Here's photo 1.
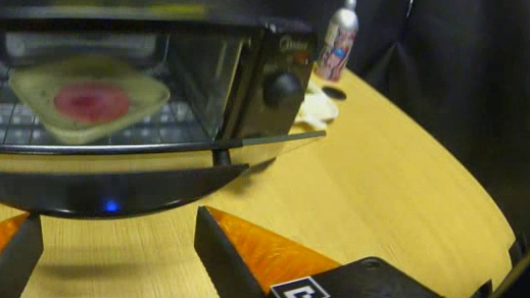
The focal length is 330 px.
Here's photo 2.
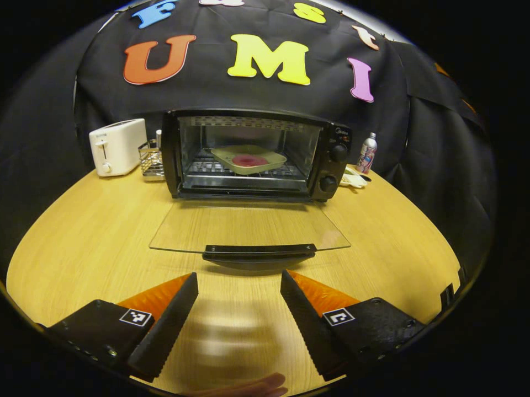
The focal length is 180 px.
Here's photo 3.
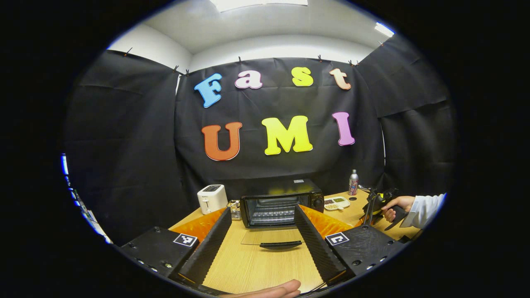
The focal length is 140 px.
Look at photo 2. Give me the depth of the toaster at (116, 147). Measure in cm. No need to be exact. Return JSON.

{"result_cm": 30}

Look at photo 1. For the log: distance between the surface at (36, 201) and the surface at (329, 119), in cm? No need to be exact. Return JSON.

{"result_cm": 44}

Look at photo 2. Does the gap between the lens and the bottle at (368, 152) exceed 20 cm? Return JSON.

{"result": true}

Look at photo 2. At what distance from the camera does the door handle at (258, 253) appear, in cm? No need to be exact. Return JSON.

{"result_cm": 18}

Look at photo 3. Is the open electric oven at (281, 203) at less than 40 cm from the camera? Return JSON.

{"result": false}

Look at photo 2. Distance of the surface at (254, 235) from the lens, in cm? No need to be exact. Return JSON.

{"result_cm": 26}

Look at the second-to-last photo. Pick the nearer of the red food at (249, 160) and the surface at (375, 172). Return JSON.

{"result": "red food at (249, 160)"}

